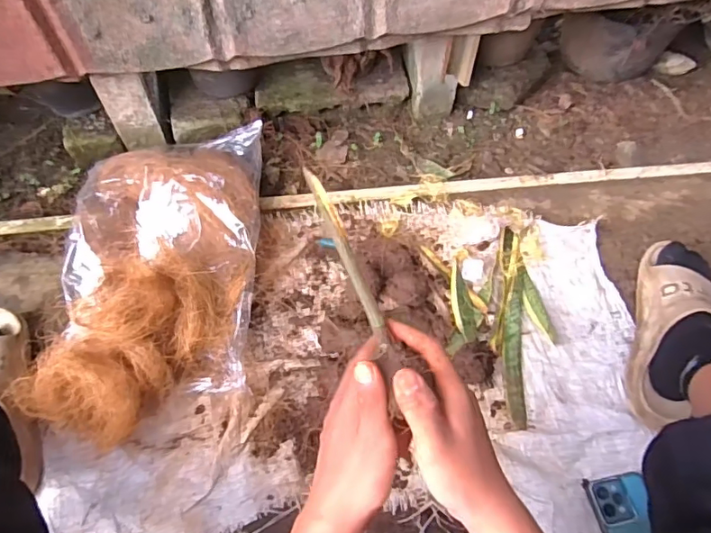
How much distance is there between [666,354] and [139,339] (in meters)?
0.72

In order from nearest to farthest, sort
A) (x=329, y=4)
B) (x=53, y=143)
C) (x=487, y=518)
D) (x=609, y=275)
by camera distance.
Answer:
(x=487, y=518) → (x=329, y=4) → (x=609, y=275) → (x=53, y=143)

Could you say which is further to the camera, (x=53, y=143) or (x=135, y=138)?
(x=53, y=143)

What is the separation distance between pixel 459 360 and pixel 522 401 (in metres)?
0.11

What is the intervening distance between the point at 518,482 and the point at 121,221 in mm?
703

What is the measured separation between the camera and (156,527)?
2.150 feet

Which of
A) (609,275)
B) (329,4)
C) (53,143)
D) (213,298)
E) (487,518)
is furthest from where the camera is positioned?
(53,143)

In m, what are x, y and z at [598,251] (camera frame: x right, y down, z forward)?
(0.409, -0.025, 0.877)

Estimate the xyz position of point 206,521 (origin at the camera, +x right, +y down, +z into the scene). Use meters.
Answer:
(-0.194, 0.333, 0.659)

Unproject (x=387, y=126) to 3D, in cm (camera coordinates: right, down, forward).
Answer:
(6.0, -26.9, 98.3)

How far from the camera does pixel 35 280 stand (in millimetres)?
817

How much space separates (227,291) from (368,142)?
16.30 inches

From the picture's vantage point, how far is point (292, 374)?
2.497ft

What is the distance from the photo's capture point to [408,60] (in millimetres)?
968

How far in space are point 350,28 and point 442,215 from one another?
0.36 metres

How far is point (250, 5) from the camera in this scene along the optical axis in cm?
63.8

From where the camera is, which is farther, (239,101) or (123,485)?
(239,101)

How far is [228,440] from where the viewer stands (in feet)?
2.31

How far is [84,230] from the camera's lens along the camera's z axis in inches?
31.60

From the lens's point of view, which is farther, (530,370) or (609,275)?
(609,275)

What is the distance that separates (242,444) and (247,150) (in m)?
0.49

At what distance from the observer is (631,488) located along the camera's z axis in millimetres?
688

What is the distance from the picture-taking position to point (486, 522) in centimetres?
34.8
